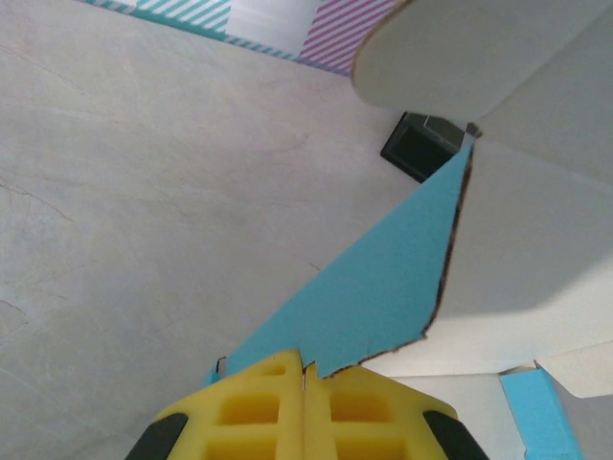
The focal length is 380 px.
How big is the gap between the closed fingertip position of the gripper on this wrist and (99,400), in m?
0.121

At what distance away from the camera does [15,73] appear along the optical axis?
25.0 cm

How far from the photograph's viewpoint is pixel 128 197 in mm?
229

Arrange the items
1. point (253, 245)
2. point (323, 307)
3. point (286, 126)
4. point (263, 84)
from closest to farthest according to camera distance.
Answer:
point (323, 307) < point (253, 245) < point (286, 126) < point (263, 84)

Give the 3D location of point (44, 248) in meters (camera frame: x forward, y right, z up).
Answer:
(0.192, -0.132, -0.009)

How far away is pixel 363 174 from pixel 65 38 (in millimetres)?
262

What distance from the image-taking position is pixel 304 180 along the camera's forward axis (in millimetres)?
300

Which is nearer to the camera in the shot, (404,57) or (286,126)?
(404,57)

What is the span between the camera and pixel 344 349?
0.247ft

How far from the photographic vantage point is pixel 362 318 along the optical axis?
7.4cm

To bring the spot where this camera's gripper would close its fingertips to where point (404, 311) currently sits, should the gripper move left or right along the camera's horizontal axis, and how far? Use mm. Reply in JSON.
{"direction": "right", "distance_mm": 17}

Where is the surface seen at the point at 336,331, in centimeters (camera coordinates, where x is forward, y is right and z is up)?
(8.0, 0.8, -2.1)

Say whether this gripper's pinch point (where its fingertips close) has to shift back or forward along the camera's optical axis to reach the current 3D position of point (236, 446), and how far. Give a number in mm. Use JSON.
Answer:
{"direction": "back", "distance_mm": 34}

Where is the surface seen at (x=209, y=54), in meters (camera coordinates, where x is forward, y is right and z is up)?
(0.352, -0.086, 0.167)

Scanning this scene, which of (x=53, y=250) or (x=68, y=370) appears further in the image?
(x=53, y=250)

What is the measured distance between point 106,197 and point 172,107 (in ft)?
0.338

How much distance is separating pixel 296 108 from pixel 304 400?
32.2 centimetres

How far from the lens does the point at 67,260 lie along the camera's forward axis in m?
0.193

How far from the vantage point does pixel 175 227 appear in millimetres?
230

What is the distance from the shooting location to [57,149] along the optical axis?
22.9 cm

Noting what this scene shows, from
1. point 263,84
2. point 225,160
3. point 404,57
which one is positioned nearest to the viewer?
point 404,57

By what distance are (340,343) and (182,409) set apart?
0.105 feet

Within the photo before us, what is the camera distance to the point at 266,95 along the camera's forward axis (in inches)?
13.73

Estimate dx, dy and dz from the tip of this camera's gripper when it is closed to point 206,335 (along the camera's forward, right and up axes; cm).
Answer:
(10.6, -5.1, -2.0)

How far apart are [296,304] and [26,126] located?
230mm

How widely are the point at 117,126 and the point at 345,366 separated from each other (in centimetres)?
24.9

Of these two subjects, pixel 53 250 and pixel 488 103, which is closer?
pixel 488 103
